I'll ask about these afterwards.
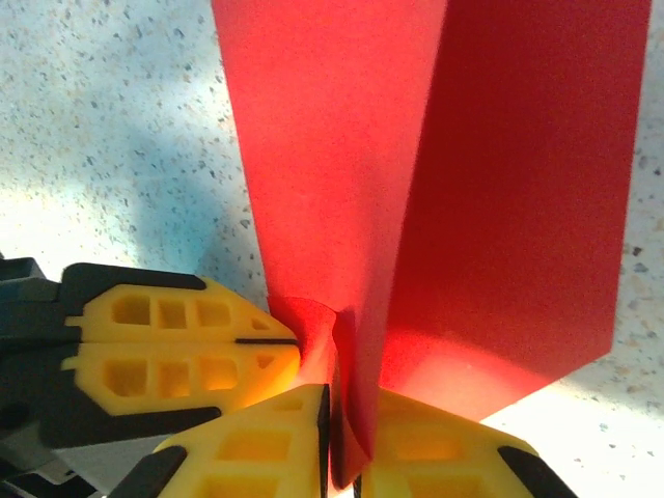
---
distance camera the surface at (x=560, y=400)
96 mm.
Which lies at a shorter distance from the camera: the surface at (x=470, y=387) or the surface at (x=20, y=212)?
The surface at (x=470, y=387).
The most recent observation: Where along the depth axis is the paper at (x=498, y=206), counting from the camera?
88 mm.
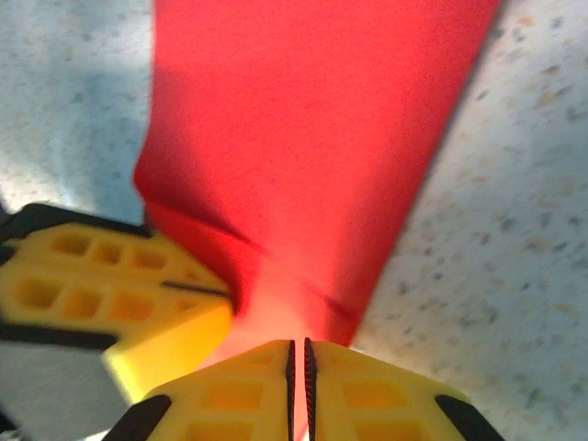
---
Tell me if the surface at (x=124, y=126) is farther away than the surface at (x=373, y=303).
Yep.
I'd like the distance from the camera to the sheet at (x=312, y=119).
88 mm.
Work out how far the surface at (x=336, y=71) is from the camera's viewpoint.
82 mm.
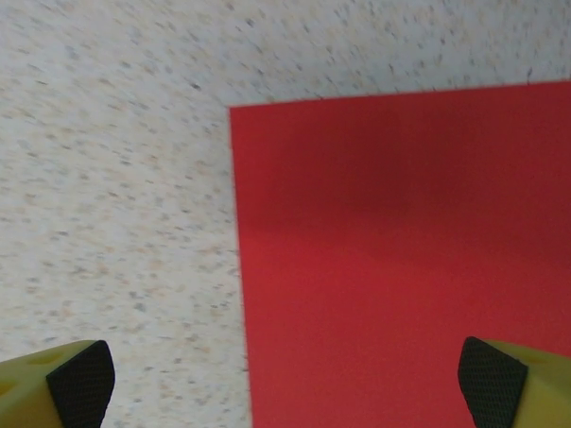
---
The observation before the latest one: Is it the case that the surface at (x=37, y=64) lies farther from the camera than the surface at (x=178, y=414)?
Yep.
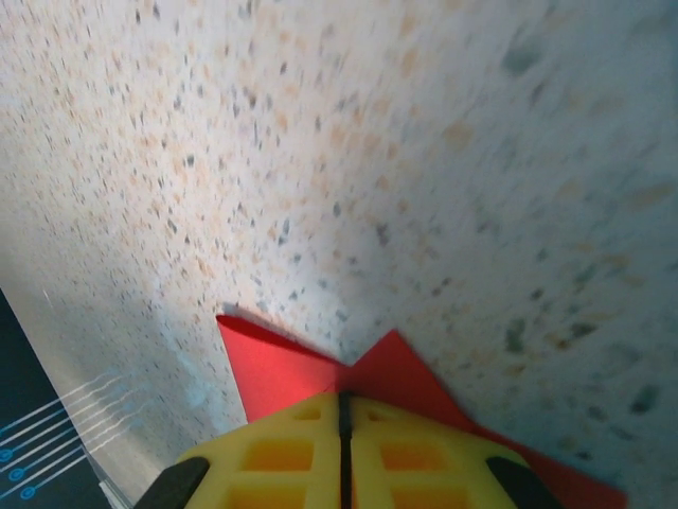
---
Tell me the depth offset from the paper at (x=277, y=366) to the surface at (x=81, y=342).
198 mm.
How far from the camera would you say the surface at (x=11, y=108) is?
186 mm.
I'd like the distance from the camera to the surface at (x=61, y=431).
647 mm.
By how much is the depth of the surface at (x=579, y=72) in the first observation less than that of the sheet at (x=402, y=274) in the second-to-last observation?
109 mm.
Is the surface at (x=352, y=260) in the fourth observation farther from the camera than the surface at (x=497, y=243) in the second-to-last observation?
Nope.
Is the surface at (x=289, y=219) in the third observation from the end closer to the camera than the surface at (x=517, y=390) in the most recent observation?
Nope.
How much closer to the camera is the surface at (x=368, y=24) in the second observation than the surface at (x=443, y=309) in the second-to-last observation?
107 mm.
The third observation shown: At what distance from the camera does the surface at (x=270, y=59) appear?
199 mm.
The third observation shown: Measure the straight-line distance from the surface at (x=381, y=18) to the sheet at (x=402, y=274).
139 mm.
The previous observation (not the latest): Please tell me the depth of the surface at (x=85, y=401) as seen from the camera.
81 mm.
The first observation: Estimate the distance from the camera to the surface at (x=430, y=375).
106 mm.
